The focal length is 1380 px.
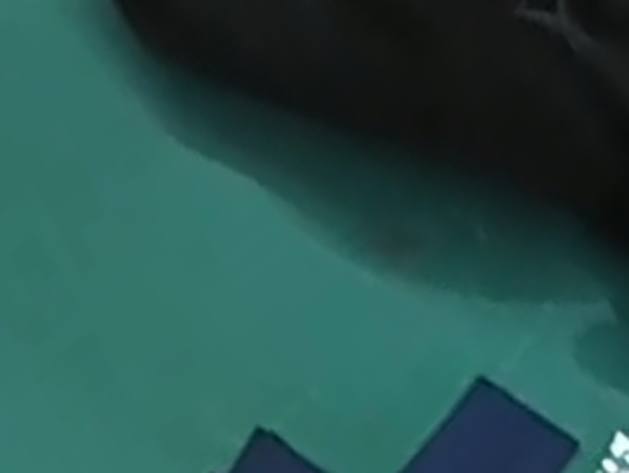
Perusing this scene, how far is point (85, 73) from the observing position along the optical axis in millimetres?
539

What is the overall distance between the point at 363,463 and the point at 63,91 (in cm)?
19.4

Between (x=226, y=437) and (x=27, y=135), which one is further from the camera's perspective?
(x=27, y=135)

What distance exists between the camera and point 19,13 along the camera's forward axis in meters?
0.560

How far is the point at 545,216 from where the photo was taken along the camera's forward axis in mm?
489

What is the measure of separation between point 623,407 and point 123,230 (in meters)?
0.183

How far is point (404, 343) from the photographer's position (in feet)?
1.563

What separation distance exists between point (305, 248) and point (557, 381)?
99 mm

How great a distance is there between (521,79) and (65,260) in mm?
171

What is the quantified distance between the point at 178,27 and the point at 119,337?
0.137 meters

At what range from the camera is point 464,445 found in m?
0.458

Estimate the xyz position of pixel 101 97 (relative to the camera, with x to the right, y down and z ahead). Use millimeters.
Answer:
(-83, -54, 532)

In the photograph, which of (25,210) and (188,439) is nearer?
(188,439)

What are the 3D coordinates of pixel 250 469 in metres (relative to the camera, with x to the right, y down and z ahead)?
(-0.020, 0.074, 0.439)

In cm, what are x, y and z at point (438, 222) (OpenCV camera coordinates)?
(4.5, -0.5, 50.3)

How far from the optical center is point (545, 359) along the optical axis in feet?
1.559

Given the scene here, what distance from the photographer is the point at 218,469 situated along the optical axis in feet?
1.442

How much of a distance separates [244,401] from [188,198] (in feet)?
0.288

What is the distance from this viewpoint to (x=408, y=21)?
1.599 ft

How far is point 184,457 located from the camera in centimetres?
44.1
